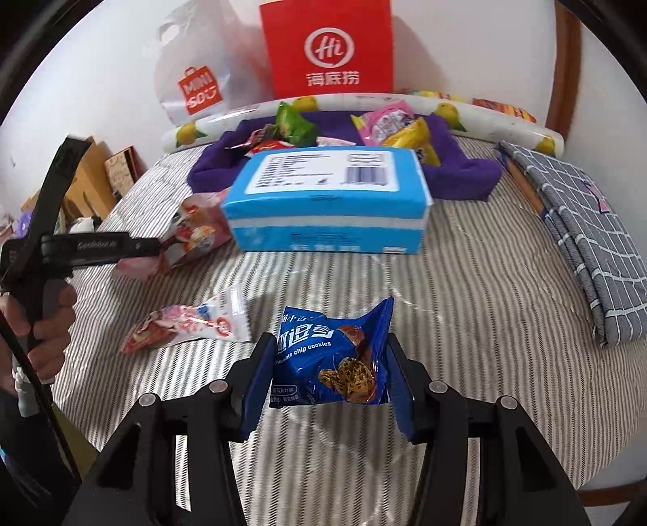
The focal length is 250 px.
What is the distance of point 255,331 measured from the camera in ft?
0.555

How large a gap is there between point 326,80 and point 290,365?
0.469 metres

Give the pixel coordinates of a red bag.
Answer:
(327, 48)

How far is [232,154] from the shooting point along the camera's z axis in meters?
0.315

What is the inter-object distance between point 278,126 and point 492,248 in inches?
12.91

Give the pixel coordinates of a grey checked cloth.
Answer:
(586, 242)

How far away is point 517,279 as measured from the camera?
0.174 metres

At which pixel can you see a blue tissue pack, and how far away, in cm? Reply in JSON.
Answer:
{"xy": [327, 202], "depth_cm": 16.7}

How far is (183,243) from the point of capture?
0.599 feet

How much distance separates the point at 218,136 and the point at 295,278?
0.389 m

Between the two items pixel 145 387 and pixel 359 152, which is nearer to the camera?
pixel 145 387

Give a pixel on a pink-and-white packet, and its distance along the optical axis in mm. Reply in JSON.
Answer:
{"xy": [189, 328], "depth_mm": 154}

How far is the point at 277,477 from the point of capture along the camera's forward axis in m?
0.108

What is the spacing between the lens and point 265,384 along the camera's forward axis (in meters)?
0.088

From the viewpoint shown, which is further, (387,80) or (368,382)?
(387,80)

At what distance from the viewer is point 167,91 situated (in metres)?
0.334

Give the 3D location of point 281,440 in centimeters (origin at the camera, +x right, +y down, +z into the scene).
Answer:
(-2.8, 9.9, 12.3)

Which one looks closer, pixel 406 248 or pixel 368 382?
pixel 368 382

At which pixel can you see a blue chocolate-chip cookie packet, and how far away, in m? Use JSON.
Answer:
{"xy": [335, 359], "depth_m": 0.100}

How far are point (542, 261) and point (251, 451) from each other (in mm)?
301

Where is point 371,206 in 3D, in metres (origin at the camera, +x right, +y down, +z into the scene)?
(0.029, -0.046, 0.165)

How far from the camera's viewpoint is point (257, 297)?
18.6cm
